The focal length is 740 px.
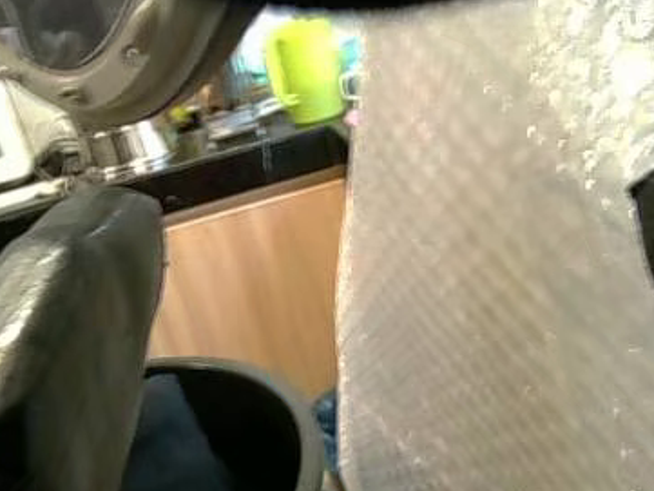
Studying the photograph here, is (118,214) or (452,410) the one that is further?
(452,410)

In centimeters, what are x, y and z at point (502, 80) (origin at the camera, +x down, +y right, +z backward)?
(-3.7, 4.0, -16.5)

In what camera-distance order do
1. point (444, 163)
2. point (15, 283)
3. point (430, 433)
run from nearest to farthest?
point (15, 283) → point (444, 163) → point (430, 433)

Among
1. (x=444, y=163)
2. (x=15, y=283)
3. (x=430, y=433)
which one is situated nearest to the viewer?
(x=15, y=283)

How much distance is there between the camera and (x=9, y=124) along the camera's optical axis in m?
0.923

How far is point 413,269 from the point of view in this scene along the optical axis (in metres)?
0.213

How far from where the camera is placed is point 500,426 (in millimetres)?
225

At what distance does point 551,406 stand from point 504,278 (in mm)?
53

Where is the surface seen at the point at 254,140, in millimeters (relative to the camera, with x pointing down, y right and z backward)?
(-133, -92, -927)

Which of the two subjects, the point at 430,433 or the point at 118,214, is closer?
the point at 118,214

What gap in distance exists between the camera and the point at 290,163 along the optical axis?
926 mm

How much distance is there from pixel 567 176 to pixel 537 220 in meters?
0.014

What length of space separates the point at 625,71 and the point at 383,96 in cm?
8.4

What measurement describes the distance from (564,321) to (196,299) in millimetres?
812

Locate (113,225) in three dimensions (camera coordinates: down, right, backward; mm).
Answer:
(-2, -24, -83)

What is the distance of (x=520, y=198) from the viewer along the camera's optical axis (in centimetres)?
16.8

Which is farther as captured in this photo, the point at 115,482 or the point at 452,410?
the point at 452,410

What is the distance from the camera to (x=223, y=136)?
3.051 feet

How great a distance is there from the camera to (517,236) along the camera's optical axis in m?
0.172

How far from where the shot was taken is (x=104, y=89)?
298mm

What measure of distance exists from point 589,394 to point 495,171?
5.4cm

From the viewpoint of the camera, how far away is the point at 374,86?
0.219 metres

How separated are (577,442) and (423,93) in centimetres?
9.4
